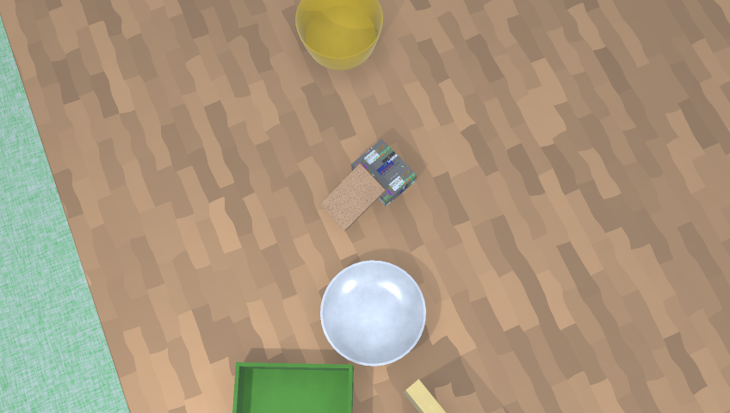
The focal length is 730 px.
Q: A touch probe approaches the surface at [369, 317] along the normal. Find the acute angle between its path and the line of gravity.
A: 0°
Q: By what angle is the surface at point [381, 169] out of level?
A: 0°
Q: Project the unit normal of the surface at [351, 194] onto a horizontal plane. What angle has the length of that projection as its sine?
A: 21°
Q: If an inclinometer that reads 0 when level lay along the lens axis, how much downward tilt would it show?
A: 74°
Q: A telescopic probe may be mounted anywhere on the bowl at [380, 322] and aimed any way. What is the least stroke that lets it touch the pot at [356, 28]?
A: 29.0 centimeters
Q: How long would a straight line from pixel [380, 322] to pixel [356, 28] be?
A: 44.2 centimeters
